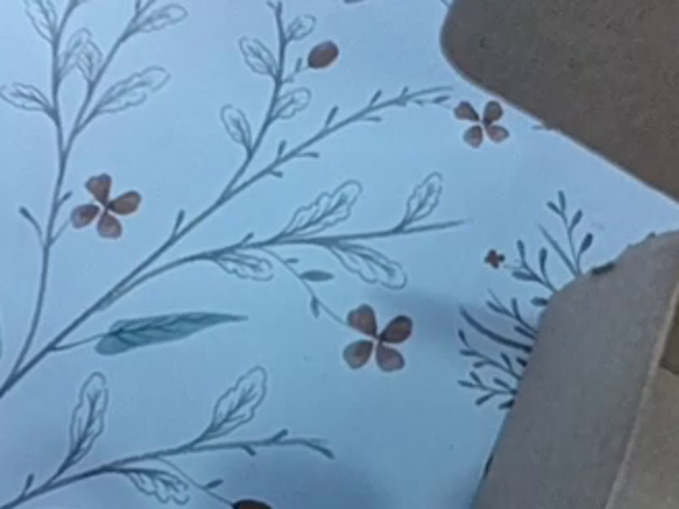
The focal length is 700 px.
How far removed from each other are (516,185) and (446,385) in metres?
0.05

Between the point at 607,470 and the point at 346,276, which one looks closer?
the point at 607,470

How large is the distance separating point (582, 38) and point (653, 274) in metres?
0.04

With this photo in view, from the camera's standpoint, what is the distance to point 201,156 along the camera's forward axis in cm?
14.7

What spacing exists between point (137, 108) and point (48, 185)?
0.99 inches

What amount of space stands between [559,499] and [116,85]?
123mm

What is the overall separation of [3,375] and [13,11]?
0.283ft

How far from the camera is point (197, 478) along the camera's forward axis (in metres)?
0.13

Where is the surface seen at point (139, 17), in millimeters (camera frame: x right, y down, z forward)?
(-47, -55, 155)

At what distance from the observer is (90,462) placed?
0.13 metres

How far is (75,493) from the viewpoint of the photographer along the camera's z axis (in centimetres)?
12.6

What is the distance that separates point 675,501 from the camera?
5.23 inches

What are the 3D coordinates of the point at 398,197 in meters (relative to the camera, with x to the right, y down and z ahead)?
(0.012, -0.012, 0.148)

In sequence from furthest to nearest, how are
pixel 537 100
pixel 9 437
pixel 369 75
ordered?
pixel 369 75, pixel 9 437, pixel 537 100

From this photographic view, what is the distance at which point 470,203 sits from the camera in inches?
5.87

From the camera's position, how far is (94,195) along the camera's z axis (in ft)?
0.47

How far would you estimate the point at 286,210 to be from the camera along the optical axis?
0.14 metres

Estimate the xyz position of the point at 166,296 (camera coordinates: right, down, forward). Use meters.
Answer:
(-0.035, 0.008, 0.138)

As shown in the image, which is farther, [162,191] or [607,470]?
[162,191]

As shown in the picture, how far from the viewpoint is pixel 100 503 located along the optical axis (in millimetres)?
126

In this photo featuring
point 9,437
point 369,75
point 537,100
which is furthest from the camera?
point 369,75

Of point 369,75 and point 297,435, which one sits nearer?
point 297,435

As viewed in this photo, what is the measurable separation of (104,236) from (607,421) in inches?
4.04
